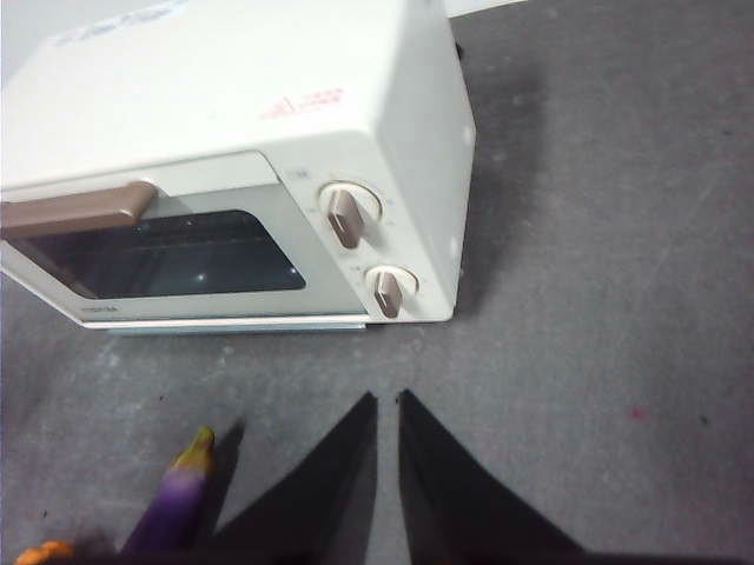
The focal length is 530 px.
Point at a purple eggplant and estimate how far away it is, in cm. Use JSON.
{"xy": [166, 529], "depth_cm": 34.8}
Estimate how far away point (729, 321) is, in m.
0.346
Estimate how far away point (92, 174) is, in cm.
31.2
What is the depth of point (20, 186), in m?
0.331
